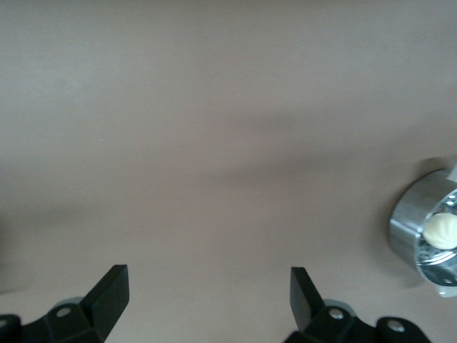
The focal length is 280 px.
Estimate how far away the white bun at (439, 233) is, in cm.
60.0
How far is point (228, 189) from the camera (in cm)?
51.8
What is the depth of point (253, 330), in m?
0.627
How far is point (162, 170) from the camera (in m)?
0.489
